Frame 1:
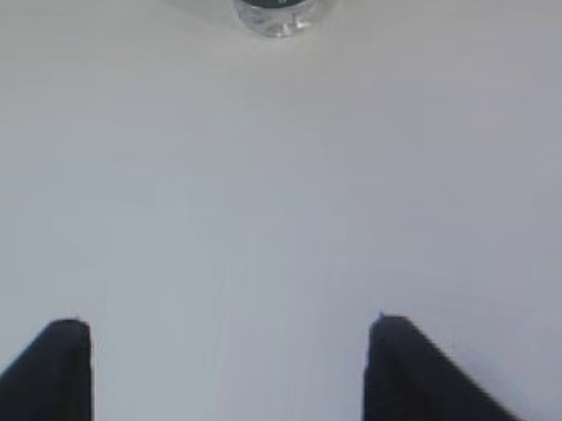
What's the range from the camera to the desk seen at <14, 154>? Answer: Roughly 0.479 metres.
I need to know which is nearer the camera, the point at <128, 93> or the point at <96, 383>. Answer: The point at <96, 383>.
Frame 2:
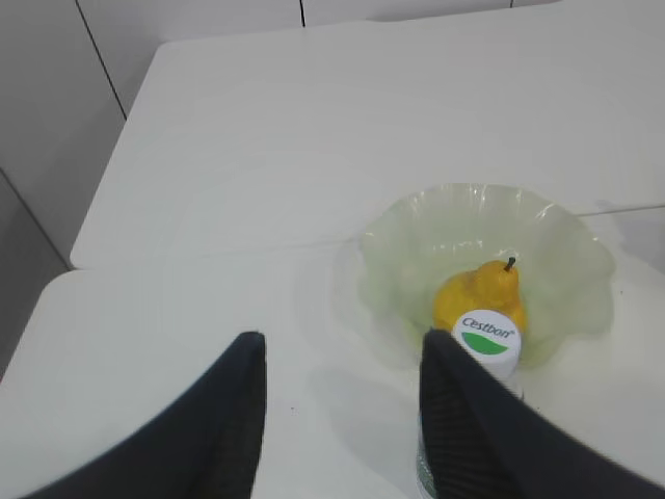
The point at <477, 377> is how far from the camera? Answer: Roughly 0.094 metres.
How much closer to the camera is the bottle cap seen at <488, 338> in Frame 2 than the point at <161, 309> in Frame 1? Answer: 0.171 metres.
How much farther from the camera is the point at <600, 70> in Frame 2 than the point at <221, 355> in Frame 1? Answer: 0.380 metres.
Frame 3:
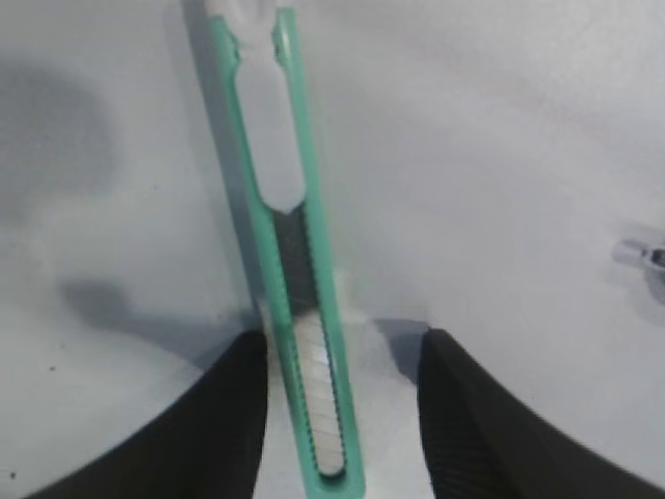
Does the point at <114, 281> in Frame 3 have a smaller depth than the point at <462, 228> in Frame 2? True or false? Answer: True.
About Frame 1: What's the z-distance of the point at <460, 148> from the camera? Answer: Roughly 0.461 metres.
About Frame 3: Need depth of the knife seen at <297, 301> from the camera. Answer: Roughly 0.113 metres.
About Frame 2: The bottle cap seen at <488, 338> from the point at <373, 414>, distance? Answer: Roughly 0.196 metres.
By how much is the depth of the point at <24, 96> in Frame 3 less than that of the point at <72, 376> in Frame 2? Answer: 0.364 metres.
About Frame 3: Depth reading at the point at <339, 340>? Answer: Roughly 0.117 metres.
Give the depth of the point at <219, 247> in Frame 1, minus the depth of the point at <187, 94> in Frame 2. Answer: -0.402 metres.
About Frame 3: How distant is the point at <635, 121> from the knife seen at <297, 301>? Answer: Roughly 0.083 metres.
